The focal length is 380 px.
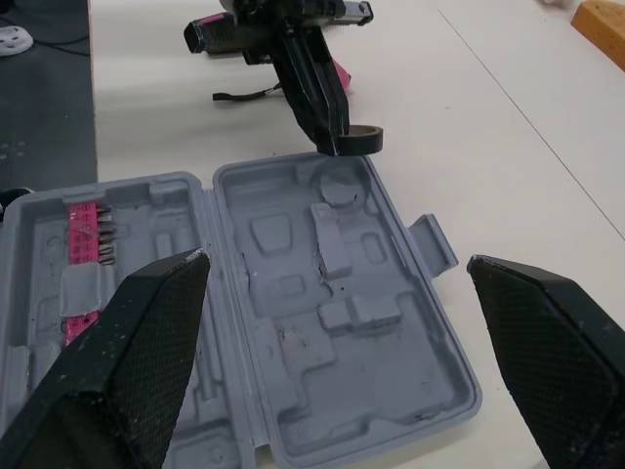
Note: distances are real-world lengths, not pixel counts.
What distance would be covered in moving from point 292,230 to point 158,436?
20.3 cm

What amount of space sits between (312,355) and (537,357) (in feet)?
0.538

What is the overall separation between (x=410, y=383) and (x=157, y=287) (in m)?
0.190

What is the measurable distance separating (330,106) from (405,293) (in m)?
0.127

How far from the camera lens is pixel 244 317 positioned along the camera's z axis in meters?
0.221

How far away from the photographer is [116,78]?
0.338m

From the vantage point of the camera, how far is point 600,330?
0.062 meters

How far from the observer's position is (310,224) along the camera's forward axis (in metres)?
0.271

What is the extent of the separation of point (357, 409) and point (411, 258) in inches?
3.93

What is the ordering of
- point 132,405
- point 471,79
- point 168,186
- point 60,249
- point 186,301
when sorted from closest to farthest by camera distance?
point 132,405 < point 186,301 < point 60,249 < point 168,186 < point 471,79

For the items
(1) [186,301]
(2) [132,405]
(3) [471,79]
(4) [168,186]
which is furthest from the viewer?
(3) [471,79]

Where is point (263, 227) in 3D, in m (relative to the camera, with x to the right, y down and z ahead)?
(-0.035, -0.007, 0.266)

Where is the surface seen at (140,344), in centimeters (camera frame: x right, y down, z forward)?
(-2.8, 1.8, 6.2)

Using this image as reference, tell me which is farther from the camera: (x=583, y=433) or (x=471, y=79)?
(x=471, y=79)

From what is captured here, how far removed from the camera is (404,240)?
0.847 ft

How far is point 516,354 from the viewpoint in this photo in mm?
81

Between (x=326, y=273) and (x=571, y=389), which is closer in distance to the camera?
(x=571, y=389)

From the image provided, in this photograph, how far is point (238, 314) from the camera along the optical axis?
0.726ft

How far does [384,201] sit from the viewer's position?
10.87 inches

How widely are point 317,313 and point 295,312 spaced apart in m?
0.014

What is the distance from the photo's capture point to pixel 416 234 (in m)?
0.257

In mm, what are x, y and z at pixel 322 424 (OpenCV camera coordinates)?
(5, 101, 204)

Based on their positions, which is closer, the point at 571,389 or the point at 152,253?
the point at 571,389
